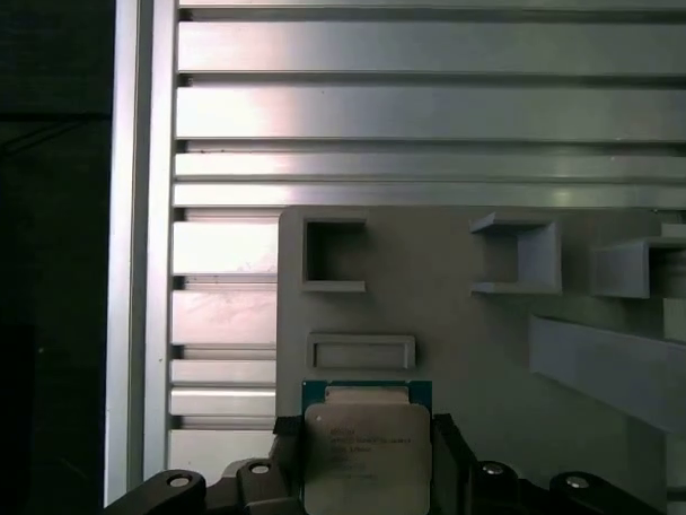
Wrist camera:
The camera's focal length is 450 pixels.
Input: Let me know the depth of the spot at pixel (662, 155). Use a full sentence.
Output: In this image, the depth of the spot at pixel (662, 155) is roughly 264 mm.
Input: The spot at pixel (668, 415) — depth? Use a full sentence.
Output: The photo places the spot at pixel (668, 415) at a depth of 143 mm.
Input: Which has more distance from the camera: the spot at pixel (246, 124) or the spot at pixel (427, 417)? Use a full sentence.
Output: Comparing the spot at pixel (427, 417) with the spot at pixel (246, 124), the object at greater depth is the spot at pixel (246, 124).
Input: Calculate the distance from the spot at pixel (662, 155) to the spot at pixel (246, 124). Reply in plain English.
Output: Straight-line distance, the spot at pixel (662, 155) to the spot at pixel (246, 124): 247 mm.
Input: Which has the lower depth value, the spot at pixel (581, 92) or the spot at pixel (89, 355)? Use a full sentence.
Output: Measured from the camera, the closer of the spot at pixel (581, 92) and the spot at pixel (89, 355) is the spot at pixel (581, 92).
